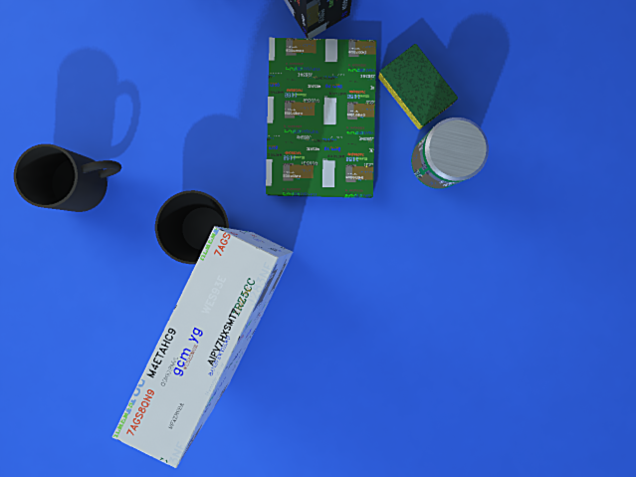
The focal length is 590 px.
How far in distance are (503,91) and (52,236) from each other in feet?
2.081

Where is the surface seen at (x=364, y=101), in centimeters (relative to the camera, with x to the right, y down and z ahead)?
(6.1, -17.9, 77.2)

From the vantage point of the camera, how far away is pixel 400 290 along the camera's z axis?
0.792 metres

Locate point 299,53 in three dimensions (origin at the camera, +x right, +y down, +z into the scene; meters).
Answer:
(-0.025, -0.241, 0.772)

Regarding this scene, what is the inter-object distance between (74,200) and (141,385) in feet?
1.033

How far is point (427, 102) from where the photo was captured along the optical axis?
0.764 m

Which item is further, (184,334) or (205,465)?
(205,465)

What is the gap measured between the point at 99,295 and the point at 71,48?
33.3 centimetres

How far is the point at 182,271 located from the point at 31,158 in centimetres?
23.0

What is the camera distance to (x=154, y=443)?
0.493 m

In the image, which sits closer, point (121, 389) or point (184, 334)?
point (184, 334)

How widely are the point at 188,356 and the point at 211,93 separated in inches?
16.57

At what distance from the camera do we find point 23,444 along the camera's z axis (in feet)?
2.593

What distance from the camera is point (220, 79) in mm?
794

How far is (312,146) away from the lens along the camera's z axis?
2.531 ft

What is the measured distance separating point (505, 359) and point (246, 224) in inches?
15.38

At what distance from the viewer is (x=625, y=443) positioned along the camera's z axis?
2.596ft

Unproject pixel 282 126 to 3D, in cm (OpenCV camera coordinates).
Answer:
(-4.7, -14.5, 77.2)

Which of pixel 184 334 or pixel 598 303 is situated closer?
pixel 184 334

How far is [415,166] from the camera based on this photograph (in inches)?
30.05

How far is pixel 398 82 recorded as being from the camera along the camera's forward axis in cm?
76.4
